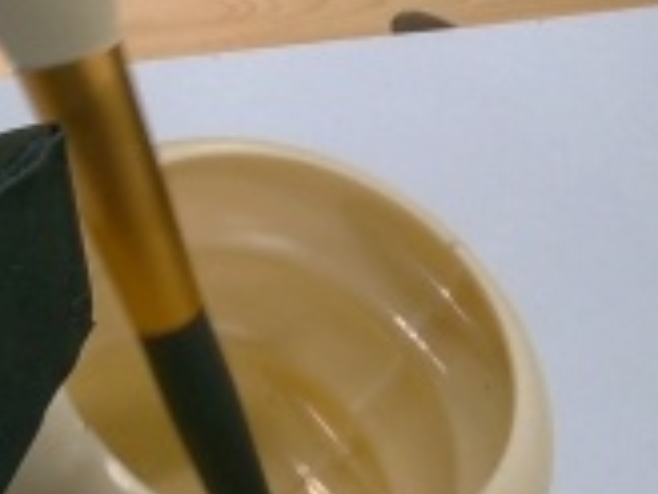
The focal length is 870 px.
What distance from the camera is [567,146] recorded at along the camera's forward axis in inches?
15.32

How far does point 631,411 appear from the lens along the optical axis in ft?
0.956

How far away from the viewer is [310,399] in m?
0.219

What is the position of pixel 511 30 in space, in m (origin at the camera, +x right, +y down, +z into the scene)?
(0.095, -0.112, 0.447)

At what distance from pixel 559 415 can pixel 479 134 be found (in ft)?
0.456

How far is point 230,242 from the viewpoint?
0.596 ft

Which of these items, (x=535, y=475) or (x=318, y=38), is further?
(x=318, y=38)

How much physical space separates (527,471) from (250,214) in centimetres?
7.5

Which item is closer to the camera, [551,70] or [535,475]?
[535,475]

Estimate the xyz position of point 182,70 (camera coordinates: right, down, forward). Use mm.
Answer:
(-55, -67, 336)

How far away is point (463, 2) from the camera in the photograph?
498 millimetres

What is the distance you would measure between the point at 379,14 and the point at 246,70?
135 mm

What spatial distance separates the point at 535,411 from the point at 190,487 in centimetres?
10.2

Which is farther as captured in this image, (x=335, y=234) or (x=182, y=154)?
(x=335, y=234)

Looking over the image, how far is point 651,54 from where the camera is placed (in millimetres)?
484

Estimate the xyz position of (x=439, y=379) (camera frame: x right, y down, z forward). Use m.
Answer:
(0.023, 0.028, 0.183)

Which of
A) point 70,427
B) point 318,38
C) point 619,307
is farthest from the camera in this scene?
point 318,38

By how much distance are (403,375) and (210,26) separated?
0.252 meters

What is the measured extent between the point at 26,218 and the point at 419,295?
104mm

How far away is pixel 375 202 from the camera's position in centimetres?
17.2

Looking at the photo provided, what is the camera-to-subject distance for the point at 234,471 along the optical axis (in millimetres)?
143

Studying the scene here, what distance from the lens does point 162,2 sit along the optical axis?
1.315 feet

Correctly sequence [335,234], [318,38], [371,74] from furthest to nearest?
1. [318,38]
2. [371,74]
3. [335,234]
